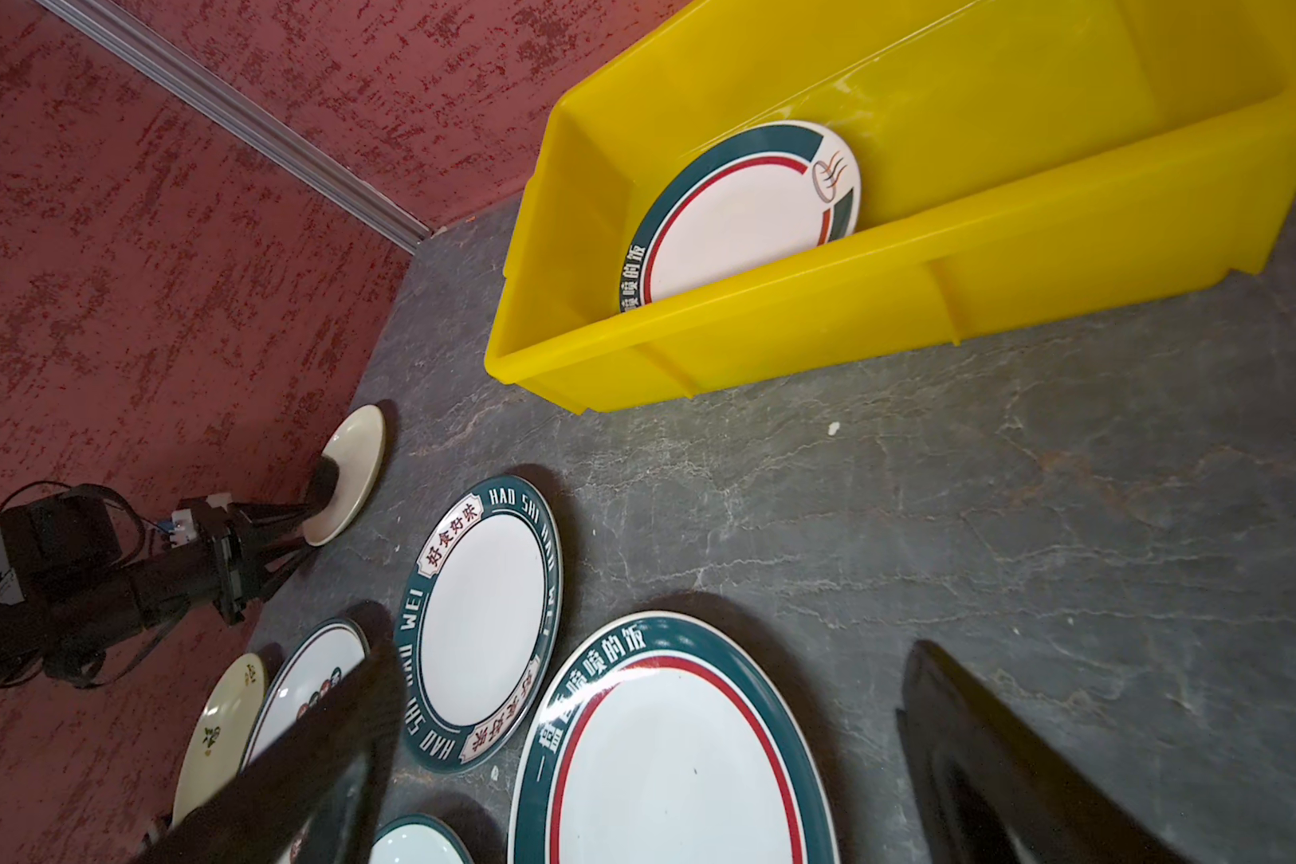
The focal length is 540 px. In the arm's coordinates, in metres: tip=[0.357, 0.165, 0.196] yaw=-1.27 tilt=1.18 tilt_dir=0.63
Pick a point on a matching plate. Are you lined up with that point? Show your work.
Matching plate: pixel (476, 626)
Going straight down, the gripper lands at: (927, 736)
Offset right in the image ≈ -0.288 m
Offset up in the image ≈ 0.070 m
Image right, in the arm's axes = (cos(yaw), sin(yaw)) = (cos(-1.27), sin(-1.27)) = (0.296, -0.955)
Image up, in the arm's axes = (-sin(yaw), cos(yaw)) = (0.955, 0.296)
Move = offset right × image right + offset up × image up = -0.288 × (0.296, -0.955) + 0.070 × (0.955, 0.296) = (-0.018, 0.296) m
Goal = tip + move = (0.357, 0.165) + (-0.018, 0.296) = (0.339, 0.461) m
Distance to move = √((-0.018)² + 0.296²) = 0.297 m
Lined up (within 0.02 m)? 0.297 ≥ 0.02, so no
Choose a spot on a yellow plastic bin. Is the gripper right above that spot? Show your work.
Yellow plastic bin: pixel (1081, 78)
Going straight down, the gripper lands at: (927, 736)
Offset right in the image ≈ 0.153 m
Offset up in the image ≈ 0.264 m
Image right, in the arm's axes = (cos(yaw), sin(yaw)) = (cos(-1.27), sin(-1.27)) = (0.296, -0.955)
Image up, in the arm's axes = (-sin(yaw), cos(yaw)) = (0.955, 0.296)
Move = offset right × image right + offset up × image up = 0.153 × (0.296, -0.955) + 0.264 × (0.955, 0.296) = (0.297, -0.068) m
Goal = tip + move = (0.357, 0.165) + (0.297, -0.068) = (0.654, 0.097) m
Distance to move = √(0.297² + (-0.068)²) = 0.305 m
Lined up (within 0.02 m)? 0.305 ≥ 0.02, so no
